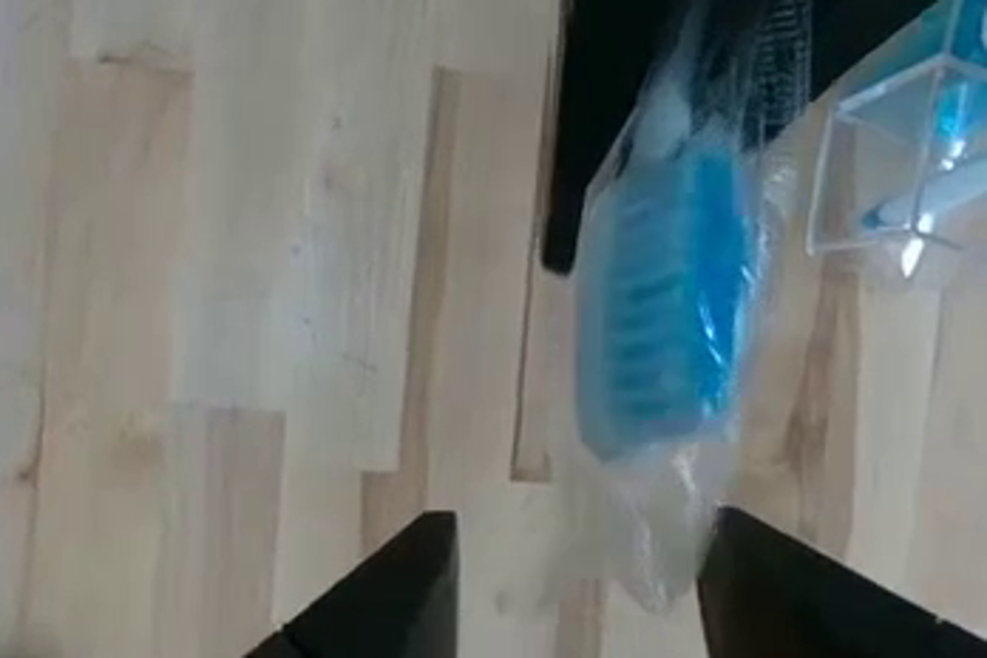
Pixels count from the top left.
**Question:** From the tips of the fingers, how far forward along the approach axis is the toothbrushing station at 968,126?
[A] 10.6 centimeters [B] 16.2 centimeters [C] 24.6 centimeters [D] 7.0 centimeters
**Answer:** [C] 24.6 centimeters

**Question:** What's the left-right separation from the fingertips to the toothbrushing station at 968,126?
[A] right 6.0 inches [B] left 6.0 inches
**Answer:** [A] right 6.0 inches

